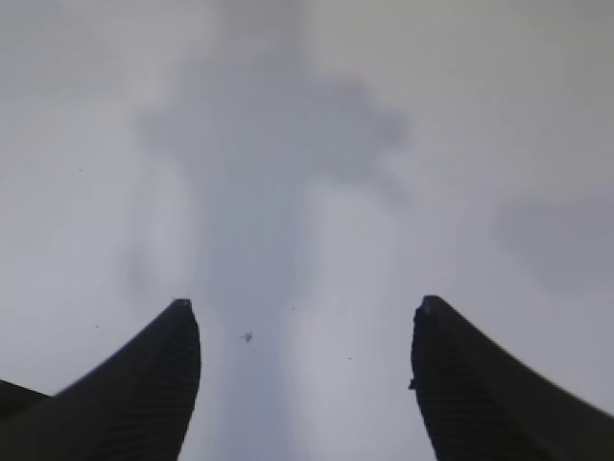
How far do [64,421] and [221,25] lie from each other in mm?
272

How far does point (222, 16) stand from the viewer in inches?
11.68

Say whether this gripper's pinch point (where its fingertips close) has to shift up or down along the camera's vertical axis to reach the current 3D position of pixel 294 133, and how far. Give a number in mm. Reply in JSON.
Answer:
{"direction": "up", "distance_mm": 76}

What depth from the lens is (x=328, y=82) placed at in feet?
0.977

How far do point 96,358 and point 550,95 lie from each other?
0.330 meters

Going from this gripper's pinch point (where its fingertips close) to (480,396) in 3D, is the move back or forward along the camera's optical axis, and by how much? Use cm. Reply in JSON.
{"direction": "back", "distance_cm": 4.1}

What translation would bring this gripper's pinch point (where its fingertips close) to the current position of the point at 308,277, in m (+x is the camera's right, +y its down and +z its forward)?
(0.001, 0.015, 0.177)

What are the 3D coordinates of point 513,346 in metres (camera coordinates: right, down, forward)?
(0.129, 0.084, 0.299)

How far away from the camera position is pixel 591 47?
11.84 inches

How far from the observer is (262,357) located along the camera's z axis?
0.298 m

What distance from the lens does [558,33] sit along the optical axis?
30.0cm

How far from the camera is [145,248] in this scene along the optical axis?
29.7cm

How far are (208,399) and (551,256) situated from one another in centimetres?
23.4

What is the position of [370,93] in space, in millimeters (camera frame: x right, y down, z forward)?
(39, -75, 298)

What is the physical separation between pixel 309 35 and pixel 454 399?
25.4 centimetres

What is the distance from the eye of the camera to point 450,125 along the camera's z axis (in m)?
0.299

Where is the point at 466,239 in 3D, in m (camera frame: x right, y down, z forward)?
(0.100, 0.017, 0.299)

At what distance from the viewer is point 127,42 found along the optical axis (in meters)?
0.296

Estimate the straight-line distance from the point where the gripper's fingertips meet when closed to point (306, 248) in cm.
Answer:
17.7

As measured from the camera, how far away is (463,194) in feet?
0.982

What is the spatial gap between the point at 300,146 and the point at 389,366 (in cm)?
15.0

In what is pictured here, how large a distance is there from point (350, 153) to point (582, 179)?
5.81 inches
